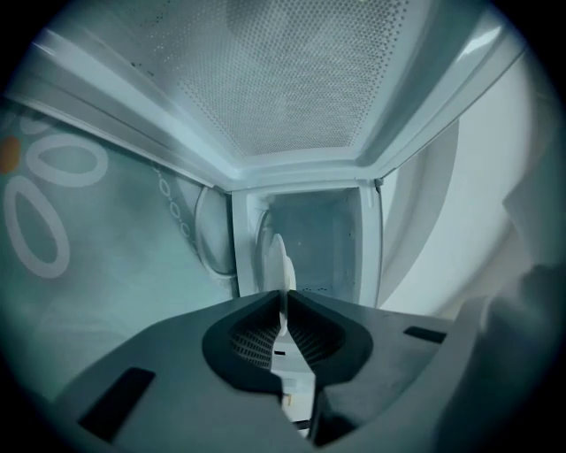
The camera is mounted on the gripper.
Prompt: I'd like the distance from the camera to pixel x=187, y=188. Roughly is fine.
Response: In camera coordinates, pixel x=187, y=188 has a depth of 145 millimeters.

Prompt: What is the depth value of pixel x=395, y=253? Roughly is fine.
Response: The z-distance from the camera to pixel x=395, y=253 is 724 millimeters.

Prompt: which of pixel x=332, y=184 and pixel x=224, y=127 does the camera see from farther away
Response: Of pixel x=332, y=184 and pixel x=224, y=127, the one with the larger depth is pixel x=332, y=184.

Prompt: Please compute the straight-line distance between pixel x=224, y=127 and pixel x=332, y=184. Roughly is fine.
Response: As the crow flies, pixel x=224, y=127 to pixel x=332, y=184 is 160 millimeters.

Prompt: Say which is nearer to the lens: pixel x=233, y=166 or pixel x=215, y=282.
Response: Measured from the camera, the closer of pixel x=233, y=166 and pixel x=215, y=282 is pixel x=233, y=166.

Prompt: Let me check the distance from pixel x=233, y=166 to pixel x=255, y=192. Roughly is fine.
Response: The 3D distance between pixel x=233, y=166 and pixel x=255, y=192 comes to 69 millimeters.

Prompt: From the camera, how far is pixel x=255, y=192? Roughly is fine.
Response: The camera is separated from pixel x=255, y=192 by 212 millimeters.

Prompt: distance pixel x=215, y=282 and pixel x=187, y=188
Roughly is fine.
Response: Pixel x=215, y=282 and pixel x=187, y=188 sit about 142 millimeters from each other.

